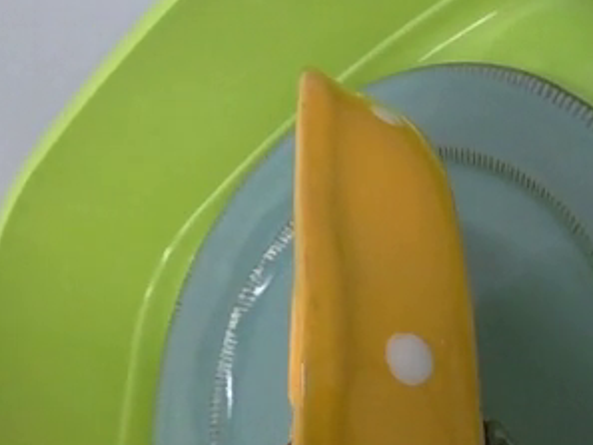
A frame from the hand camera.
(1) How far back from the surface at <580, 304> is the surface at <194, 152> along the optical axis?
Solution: About 106 mm.
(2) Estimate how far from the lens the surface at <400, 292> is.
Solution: About 111 mm.
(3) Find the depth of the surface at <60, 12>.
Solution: About 418 mm.
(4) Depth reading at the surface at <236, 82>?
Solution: About 329 mm.
